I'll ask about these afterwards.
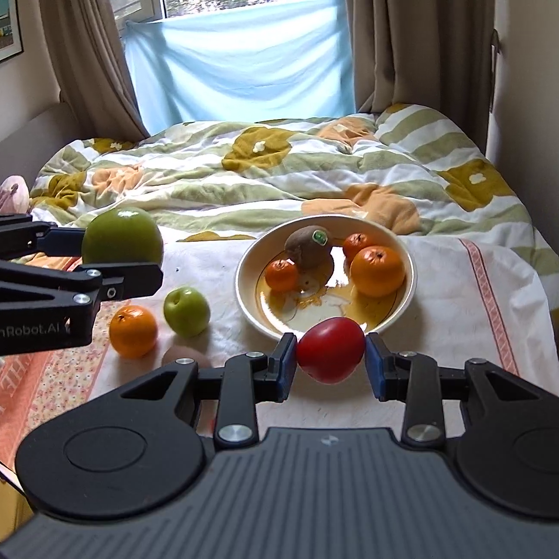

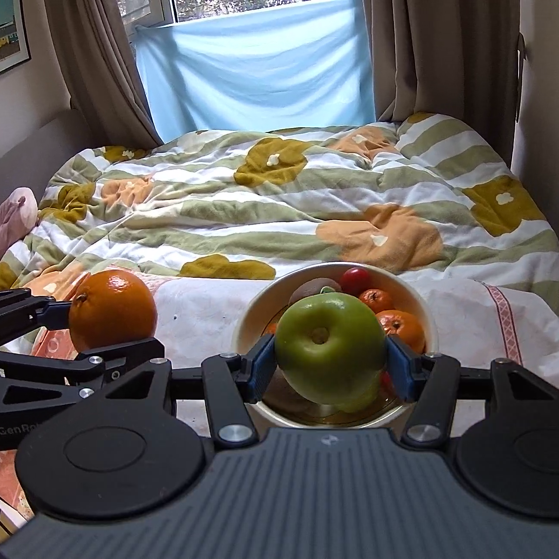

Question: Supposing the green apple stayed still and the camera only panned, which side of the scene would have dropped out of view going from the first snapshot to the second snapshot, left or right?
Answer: right

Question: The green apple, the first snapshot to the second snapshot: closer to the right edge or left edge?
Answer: right edge

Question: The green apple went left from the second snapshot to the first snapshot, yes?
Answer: yes

